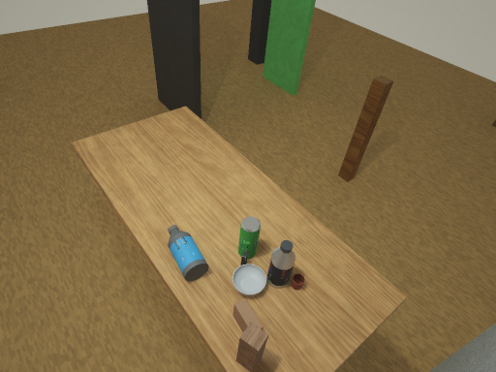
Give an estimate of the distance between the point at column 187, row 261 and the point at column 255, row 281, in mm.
194

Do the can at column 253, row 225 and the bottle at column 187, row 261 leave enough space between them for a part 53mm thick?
yep

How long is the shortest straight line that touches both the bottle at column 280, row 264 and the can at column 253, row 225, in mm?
62

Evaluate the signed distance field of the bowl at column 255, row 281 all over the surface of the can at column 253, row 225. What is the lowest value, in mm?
33

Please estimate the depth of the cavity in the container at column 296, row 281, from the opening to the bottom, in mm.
25

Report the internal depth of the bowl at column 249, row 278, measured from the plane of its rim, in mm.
28

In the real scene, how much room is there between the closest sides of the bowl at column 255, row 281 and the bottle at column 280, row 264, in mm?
9

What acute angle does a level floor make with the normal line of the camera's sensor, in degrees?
44

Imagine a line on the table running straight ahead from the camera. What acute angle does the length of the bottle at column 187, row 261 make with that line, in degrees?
36

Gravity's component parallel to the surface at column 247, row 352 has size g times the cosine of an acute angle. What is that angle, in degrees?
0

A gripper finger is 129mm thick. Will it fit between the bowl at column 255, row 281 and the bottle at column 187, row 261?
nope

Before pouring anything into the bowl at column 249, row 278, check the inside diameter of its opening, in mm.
87

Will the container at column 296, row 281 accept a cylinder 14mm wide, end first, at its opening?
yep

